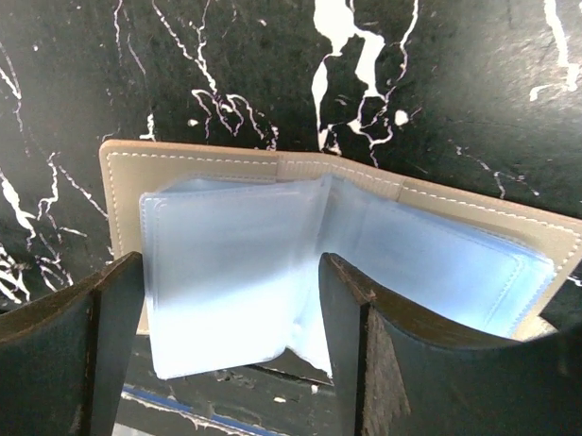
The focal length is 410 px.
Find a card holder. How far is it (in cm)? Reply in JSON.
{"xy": [237, 237], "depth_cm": 14.0}
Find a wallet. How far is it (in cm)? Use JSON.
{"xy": [299, 204], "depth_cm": 13.9}
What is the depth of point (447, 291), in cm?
13.3
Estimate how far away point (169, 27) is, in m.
0.134
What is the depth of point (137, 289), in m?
0.139
